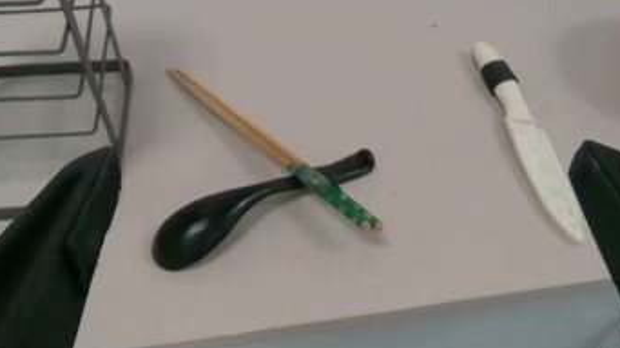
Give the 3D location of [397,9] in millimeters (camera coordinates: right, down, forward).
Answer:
(84, -157, 576)

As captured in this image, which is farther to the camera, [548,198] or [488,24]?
[488,24]

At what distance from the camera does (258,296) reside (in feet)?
1.155

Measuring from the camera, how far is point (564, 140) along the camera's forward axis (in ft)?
1.478

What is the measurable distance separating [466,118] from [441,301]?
172 mm

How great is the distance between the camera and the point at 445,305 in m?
0.351

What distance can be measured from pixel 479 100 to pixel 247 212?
0.708 feet

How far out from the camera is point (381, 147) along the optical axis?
1.450 feet

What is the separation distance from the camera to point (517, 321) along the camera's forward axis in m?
0.421

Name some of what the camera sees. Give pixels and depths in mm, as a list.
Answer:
- spoon (238, 216): 370 mm

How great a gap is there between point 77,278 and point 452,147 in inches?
14.67

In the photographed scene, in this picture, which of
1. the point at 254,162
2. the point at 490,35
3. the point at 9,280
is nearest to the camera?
the point at 9,280

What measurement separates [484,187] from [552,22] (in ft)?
0.781

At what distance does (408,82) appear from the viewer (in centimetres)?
49.6

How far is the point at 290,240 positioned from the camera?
381 millimetres

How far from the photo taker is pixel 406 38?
0.541 meters

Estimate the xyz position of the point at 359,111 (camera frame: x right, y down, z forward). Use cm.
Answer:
(3.9, -4.9, 47.1)

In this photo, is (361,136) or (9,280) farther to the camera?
(361,136)
